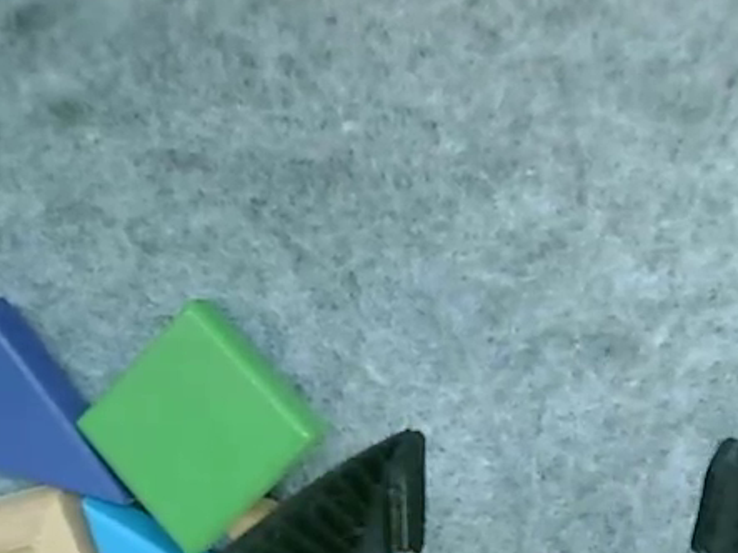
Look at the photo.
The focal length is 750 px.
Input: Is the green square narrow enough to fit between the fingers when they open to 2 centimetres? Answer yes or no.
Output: No
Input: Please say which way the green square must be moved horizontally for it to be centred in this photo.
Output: right
